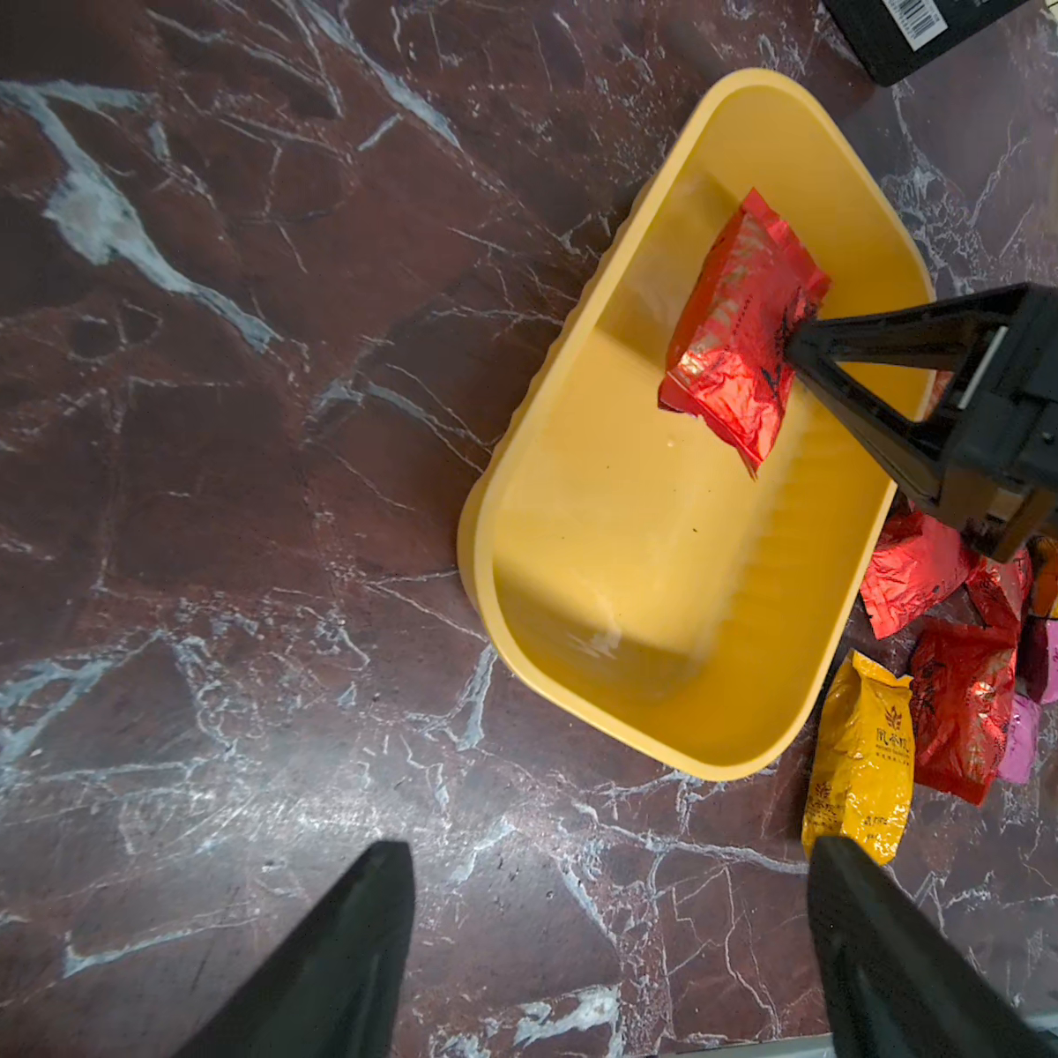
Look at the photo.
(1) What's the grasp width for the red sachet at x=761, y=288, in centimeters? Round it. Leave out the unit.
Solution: 4
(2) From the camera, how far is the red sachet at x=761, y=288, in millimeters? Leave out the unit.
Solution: 228
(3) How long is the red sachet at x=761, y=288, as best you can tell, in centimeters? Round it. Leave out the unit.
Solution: 8
